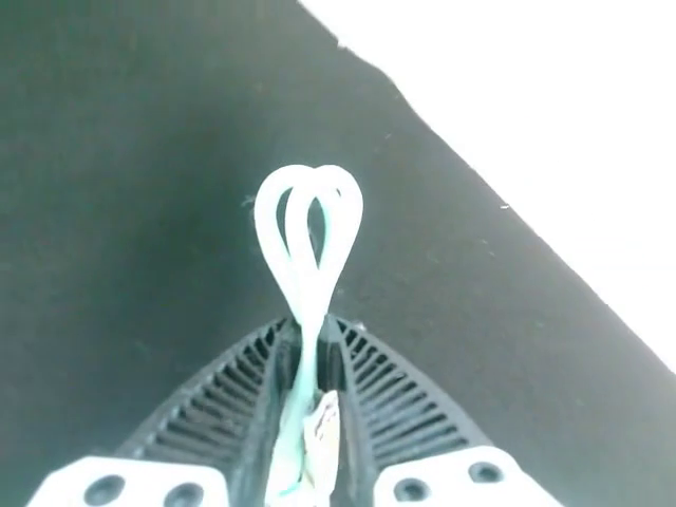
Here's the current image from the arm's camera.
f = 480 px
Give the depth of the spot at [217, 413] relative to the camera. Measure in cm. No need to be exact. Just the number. 9
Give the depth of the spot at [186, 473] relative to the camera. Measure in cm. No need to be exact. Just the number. 7
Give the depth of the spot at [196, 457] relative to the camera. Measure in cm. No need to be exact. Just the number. 8
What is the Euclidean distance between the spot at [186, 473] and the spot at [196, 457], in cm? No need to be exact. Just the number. 1
